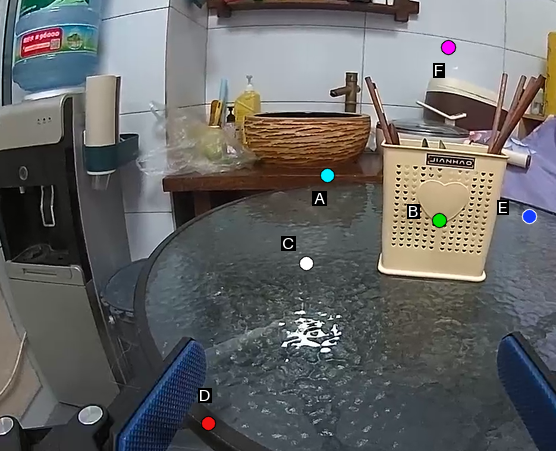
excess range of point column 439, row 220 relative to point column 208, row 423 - 149 mm
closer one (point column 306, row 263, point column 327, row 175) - Point column 306, row 263
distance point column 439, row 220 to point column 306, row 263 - 178 mm
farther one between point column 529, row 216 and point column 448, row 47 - Point column 448, row 47
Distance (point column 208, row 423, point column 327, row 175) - 775 mm
